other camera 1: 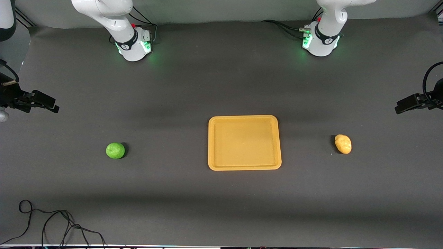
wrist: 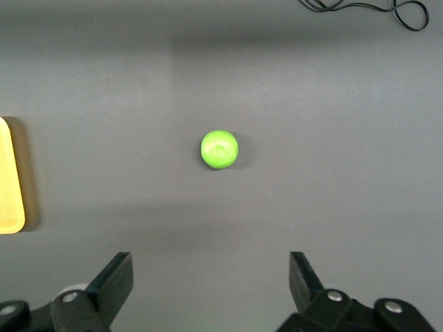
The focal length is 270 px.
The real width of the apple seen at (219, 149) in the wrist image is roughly 75 millimetres.
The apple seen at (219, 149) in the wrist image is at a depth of 517 millimetres.
